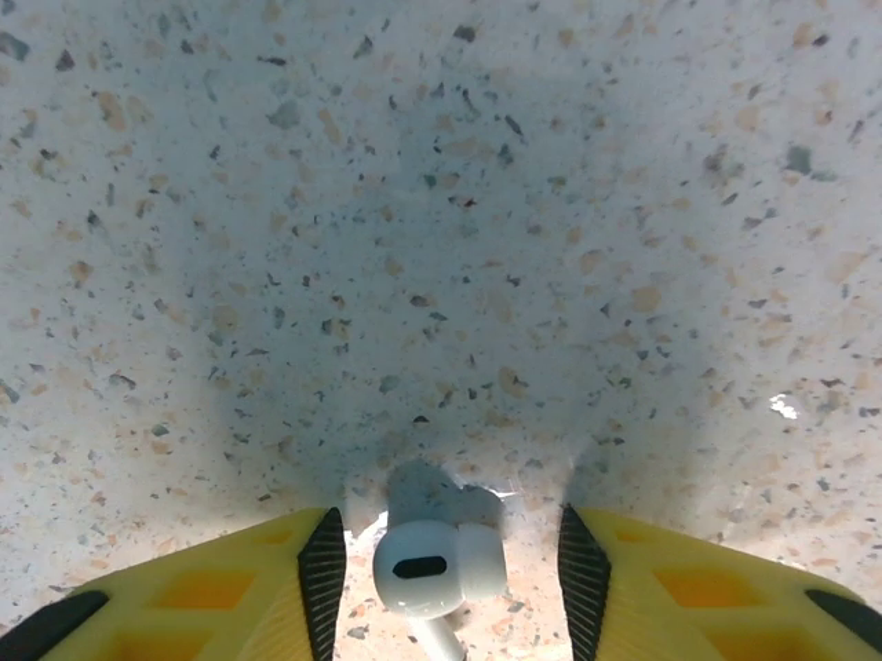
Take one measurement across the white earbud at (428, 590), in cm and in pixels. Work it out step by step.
Real size ~ 2.0 cm
Opposite edges: (378, 590), (503, 590)
Size in pixels = 503 - 378 = 125 px
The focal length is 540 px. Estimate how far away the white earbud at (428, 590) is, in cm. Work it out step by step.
Depth = focal length * real size / size in pixels = 540 * 2.0 / 125 = 8.6 cm
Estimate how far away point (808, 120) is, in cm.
7.1
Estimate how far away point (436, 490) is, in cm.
9.4
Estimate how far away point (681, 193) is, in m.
0.08
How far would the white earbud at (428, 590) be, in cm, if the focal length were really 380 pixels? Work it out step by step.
Depth = focal length * real size / size in pixels = 380 * 2.0 / 125 = 6.1 cm
